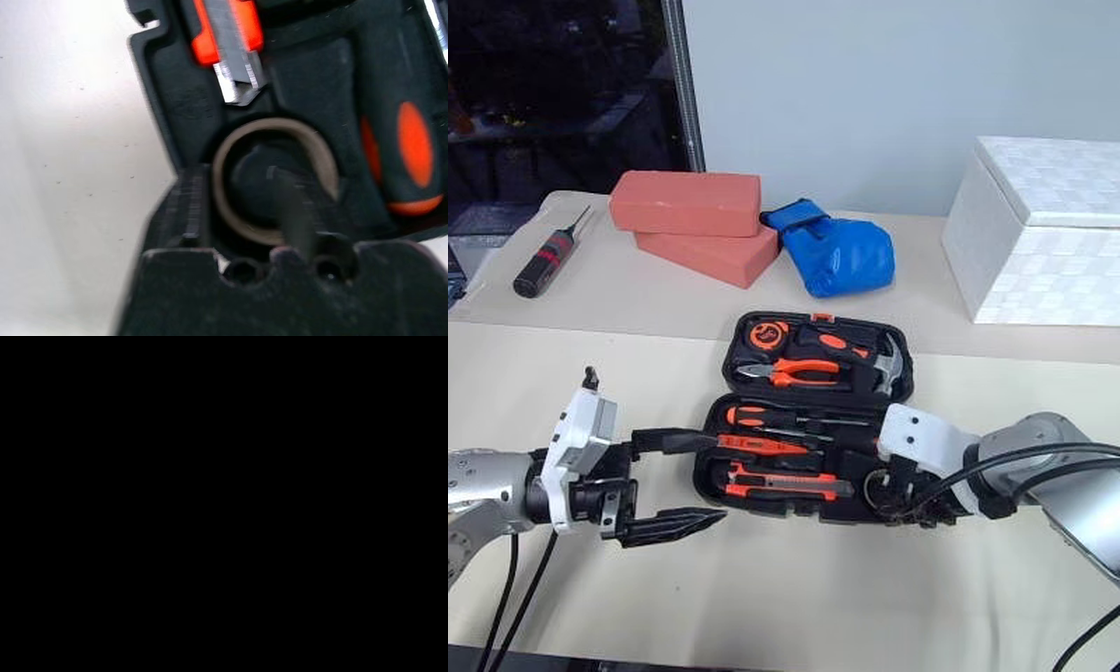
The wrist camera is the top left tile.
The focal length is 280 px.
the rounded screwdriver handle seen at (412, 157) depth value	10.4 cm
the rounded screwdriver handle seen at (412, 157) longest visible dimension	7.5 cm
